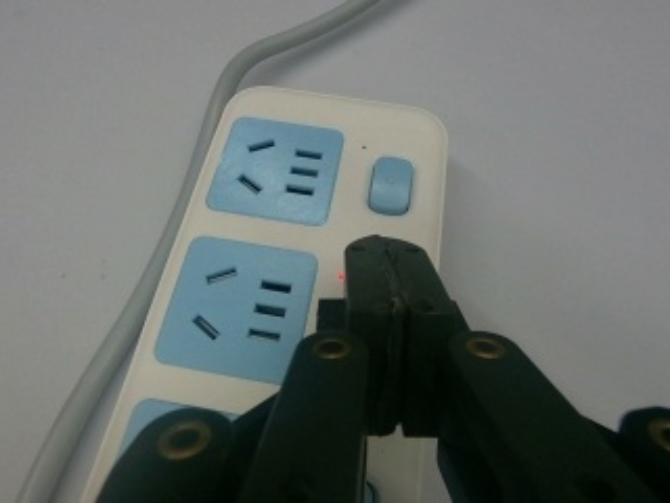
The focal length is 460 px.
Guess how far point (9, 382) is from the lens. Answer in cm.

13.1 centimetres.

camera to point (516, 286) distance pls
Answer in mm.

145 millimetres.

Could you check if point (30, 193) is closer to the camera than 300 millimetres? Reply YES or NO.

YES.

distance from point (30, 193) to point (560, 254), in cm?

18.3 centimetres.

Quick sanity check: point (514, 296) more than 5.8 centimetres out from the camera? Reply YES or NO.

YES.

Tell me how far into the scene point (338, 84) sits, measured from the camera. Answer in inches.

7.2 inches.

